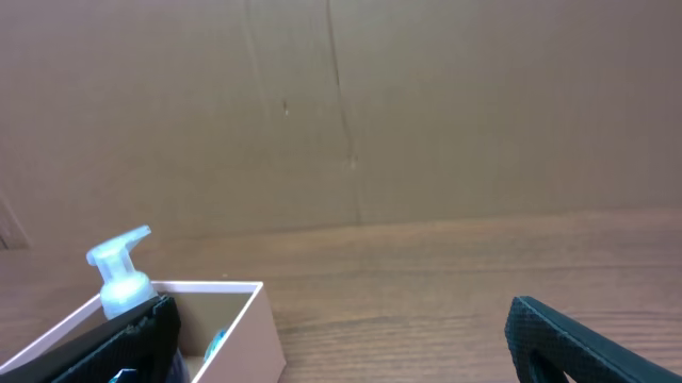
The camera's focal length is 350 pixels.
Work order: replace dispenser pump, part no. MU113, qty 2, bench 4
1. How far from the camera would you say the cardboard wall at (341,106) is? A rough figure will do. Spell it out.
fifty-nine centimetres
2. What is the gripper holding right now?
Nothing
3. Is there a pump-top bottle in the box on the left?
Yes, a bottle with a pump top is standing in the box.
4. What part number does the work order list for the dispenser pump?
The part number listed is MU113.
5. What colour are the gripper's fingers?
Black
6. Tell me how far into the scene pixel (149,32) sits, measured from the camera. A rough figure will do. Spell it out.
sixty centimetres
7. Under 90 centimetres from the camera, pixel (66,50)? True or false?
true
